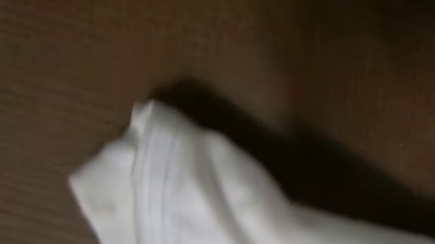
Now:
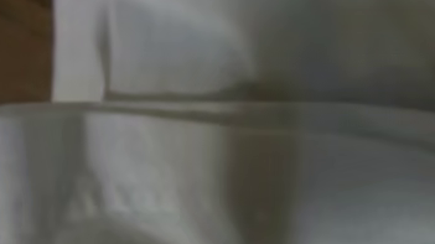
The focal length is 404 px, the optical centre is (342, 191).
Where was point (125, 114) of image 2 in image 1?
out of view
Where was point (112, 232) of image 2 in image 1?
out of view
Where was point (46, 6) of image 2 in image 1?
out of view
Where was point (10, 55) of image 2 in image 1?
out of view
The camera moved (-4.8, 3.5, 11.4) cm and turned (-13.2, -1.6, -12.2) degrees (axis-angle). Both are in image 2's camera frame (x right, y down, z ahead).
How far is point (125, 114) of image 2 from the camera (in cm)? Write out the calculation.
Same point in image 1: out of view, so can't triangulate
Depth ≈ 8.7 cm
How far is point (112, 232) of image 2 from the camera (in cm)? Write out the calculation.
Same point in image 1: out of view, so can't triangulate
Depth ≈ 9.8 cm
